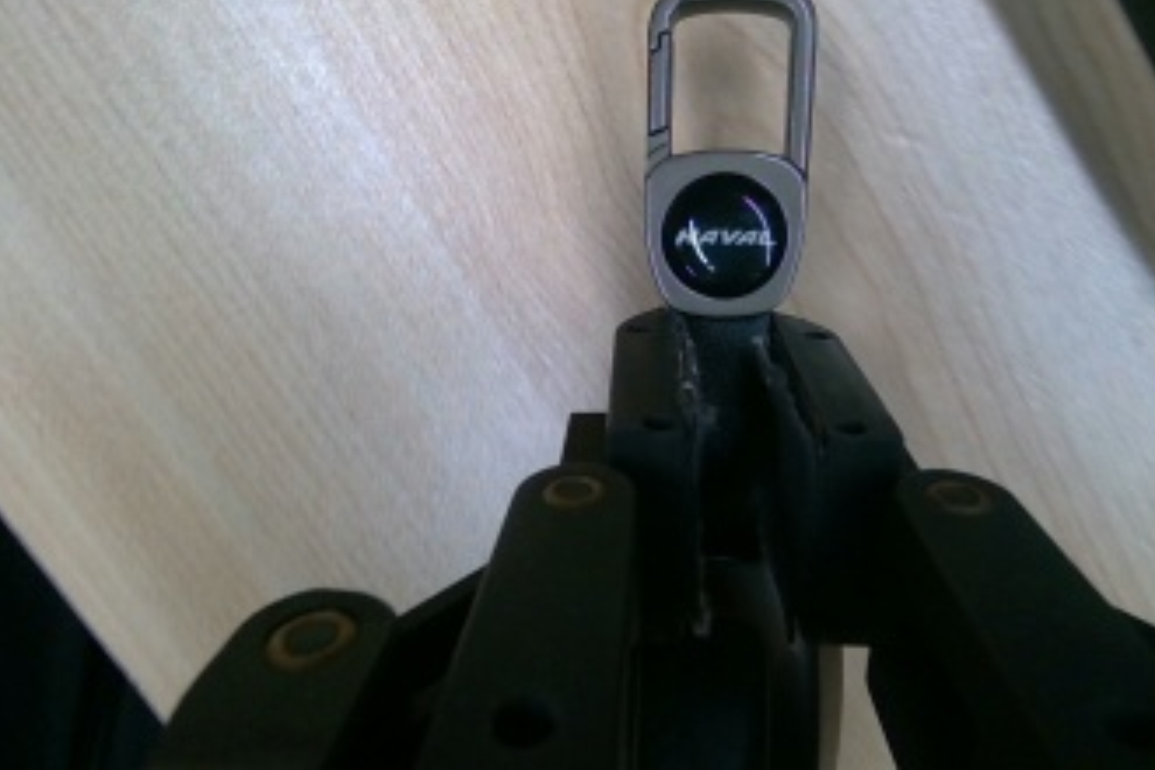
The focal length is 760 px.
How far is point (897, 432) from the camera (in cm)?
7.7
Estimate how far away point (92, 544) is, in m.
0.130
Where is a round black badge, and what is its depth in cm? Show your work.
Position in the image: (722, 222)
Opposite edges: (679, 191), (766, 278)
Size in pixels = √((766 - 679)² + (278 - 191)²) = 123 px
Actual size ≈ 1.4 cm
Distance from the camera = focal length × actual size / size in pixels = 760 × 1.4 / 123 = 8.7 cm
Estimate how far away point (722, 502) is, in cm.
9.1
